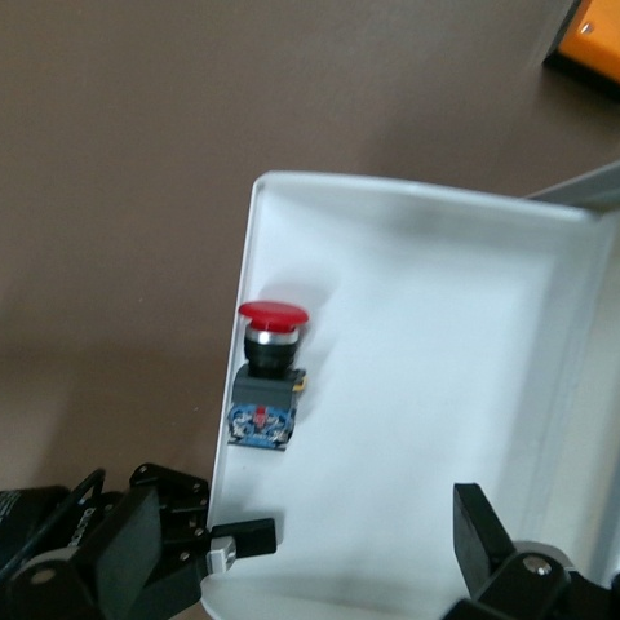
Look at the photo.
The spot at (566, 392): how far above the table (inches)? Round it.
8 in
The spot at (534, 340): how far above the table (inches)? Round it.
7 in
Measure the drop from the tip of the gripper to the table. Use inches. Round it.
11 in
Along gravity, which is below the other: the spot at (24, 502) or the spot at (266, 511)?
the spot at (266, 511)
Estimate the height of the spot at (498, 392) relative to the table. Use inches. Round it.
7 in
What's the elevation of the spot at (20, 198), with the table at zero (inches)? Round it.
0 in
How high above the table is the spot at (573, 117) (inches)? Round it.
0 in
